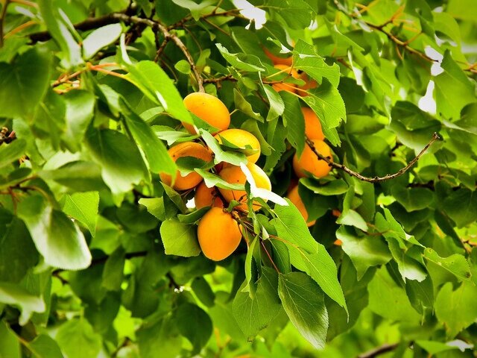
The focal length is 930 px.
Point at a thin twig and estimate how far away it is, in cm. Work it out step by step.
Location: (370, 179)
Endpoints: (320, 158), (418, 159)
Size in pixels = sqrt((418 - 320)^2 + (159 - 158)^2) = 98 px
Real size: about 9.7 cm
Distance from the camera = focal length * real size / size in pixels = 930 * 9.7 / 98 = 92.1 cm
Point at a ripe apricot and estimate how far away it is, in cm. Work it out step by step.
Location: (218, 234)
Endpoints: (216, 207), (219, 260)
Size in pixels = sqrt((219 - 216)^2 + (260 - 207)^2) = 53 px
Real size: about 4.5 cm
Distance from the camera = focal length * real size / size in pixels = 930 * 4.5 / 53 = 79.0 cm
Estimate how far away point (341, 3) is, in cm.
108.8
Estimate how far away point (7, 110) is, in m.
0.67
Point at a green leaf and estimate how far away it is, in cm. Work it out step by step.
Location: (307, 251)
Endpoints: (276, 205), (346, 309)
Size in pixels = sqrt((346 - 276)^2 + (309 - 205)^2) = 125 px
Real size: about 10.7 cm
Distance from the camera = focal length * real size / size in pixels = 930 * 10.7 / 125 = 79.6 cm
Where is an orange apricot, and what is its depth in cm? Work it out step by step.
Location: (183, 153)
Endpoints: (176, 189), (196, 143)
Size in pixels = sqrt((196 - 176)^2 + (189 - 143)^2) = 50 px
Real size: about 4.4 cm
Distance from the camera = focal length * real size / size in pixels = 930 * 4.4 / 50 = 81.8 cm
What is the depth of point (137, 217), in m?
1.10
